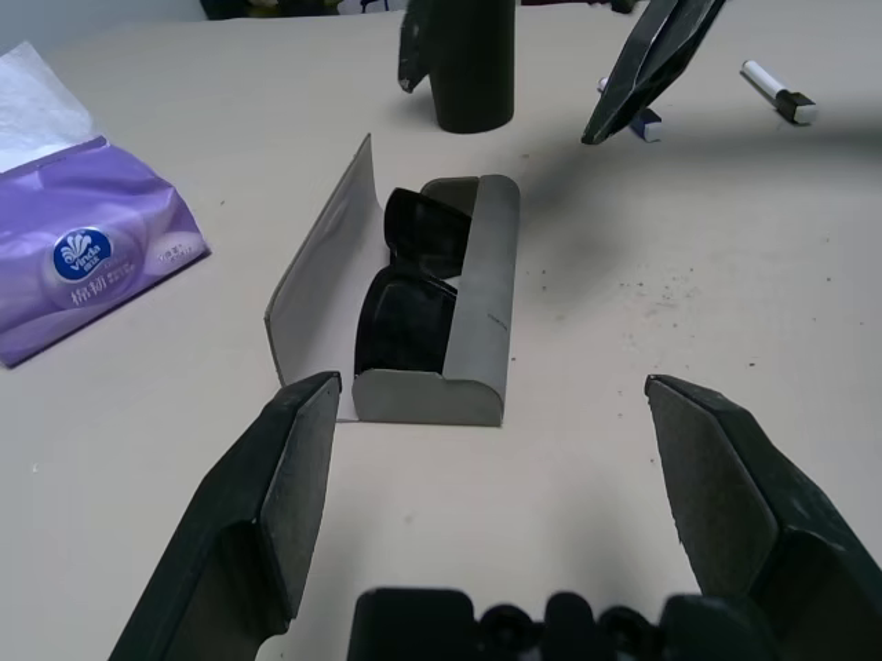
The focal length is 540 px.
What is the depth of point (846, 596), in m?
0.066
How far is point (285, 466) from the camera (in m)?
0.088
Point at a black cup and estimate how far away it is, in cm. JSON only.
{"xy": [472, 61], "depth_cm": 36.5}
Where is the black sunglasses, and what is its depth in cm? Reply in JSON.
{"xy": [409, 271], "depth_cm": 23.8}
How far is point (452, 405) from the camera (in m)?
0.196
